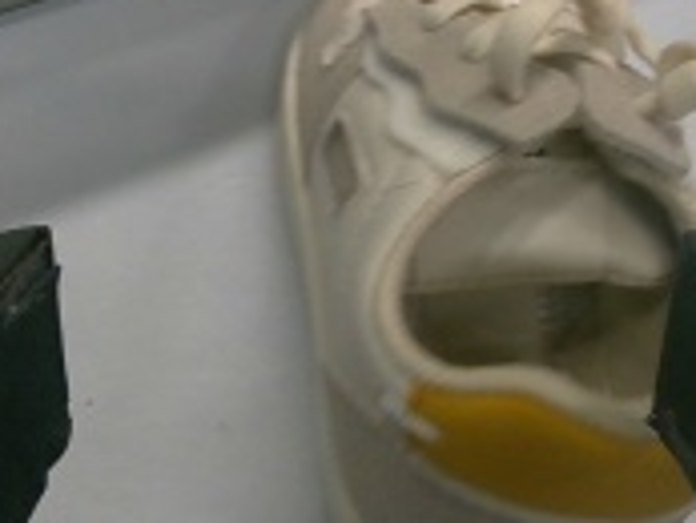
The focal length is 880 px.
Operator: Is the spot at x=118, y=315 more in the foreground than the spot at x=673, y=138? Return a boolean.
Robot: False
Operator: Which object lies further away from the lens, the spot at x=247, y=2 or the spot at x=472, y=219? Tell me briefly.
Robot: The spot at x=247, y=2 is further away.
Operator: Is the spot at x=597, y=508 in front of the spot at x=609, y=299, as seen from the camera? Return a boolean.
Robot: True
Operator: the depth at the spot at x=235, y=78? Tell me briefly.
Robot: Roughly 22.1 cm from the viewpoint.
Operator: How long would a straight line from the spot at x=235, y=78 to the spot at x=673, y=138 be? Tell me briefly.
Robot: Roughly 11.6 cm.
